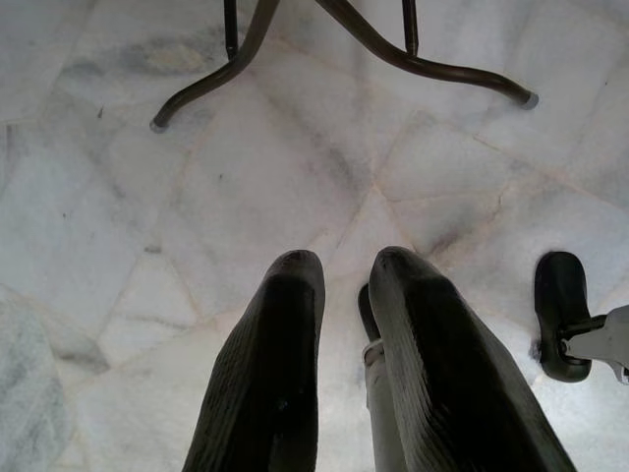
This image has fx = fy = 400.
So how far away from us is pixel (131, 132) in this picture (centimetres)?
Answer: Estimated at 73.6 centimetres.
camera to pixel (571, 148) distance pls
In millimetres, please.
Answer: Estimated at 633 millimetres.
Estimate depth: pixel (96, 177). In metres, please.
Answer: About 0.742 metres.
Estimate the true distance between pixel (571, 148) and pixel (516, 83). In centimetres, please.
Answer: Best guess: 13.5 centimetres.
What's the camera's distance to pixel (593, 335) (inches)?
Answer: About 20.7 inches.
